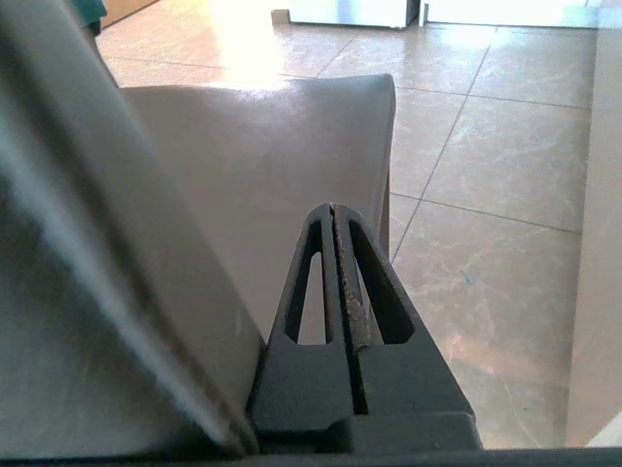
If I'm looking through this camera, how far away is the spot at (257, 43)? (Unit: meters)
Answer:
1.978 m
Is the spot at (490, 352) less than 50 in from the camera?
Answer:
yes
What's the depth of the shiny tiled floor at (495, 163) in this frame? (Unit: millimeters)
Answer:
1191 mm
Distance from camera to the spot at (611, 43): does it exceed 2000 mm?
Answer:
no
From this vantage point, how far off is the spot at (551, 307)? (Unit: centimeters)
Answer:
84.6 cm
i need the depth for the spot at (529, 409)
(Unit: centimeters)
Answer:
71.4 cm
